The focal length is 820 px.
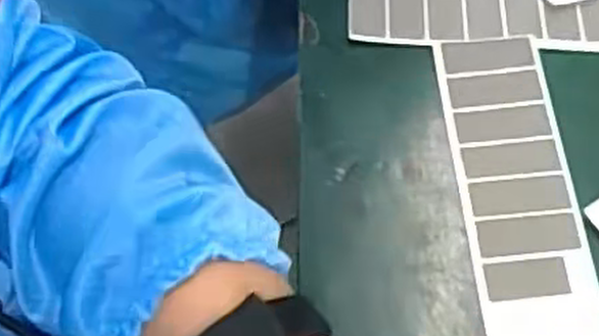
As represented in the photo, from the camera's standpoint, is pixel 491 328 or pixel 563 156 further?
pixel 563 156

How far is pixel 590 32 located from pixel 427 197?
144 millimetres

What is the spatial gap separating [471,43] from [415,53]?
0.03 meters

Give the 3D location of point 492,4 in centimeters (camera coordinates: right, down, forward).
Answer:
(11.0, -9.3, 46.2)

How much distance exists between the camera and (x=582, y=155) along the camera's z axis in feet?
1.33

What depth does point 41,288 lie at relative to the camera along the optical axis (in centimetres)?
34.1

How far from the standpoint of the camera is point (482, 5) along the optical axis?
1.516 feet

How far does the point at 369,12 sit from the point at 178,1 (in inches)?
13.48

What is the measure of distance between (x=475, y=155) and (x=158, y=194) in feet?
0.57

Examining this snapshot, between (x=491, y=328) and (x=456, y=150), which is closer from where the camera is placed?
(x=491, y=328)

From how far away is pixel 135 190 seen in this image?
12.14 inches

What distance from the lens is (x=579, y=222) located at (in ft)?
1.26

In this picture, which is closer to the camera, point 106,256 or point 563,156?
point 106,256

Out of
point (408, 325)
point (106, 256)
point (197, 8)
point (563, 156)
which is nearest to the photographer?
point (106, 256)

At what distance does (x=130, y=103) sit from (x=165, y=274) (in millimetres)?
80

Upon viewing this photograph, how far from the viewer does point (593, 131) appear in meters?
0.41

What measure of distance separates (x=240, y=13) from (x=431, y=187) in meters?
0.43

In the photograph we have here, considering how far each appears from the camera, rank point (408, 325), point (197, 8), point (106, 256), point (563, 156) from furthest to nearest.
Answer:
point (197, 8), point (563, 156), point (408, 325), point (106, 256)

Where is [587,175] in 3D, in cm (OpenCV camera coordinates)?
(14.4, 0.3, 39.9)

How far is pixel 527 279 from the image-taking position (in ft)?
1.24

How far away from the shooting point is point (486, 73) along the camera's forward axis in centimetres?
43.8

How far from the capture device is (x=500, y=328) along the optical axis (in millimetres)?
366

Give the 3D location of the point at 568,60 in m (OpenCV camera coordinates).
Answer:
(0.148, -0.059, 0.440)
